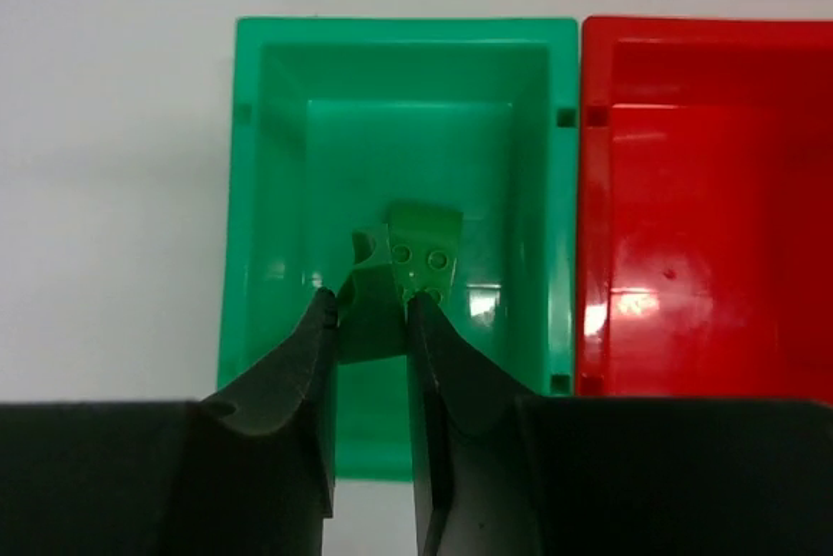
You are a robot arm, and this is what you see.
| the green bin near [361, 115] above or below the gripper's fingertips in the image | above |
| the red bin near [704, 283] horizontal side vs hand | right |
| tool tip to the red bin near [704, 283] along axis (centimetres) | 6.4 |
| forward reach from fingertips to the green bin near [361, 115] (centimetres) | 13.5 |
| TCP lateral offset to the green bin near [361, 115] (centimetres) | 0.7 left |
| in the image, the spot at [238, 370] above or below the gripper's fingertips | below |
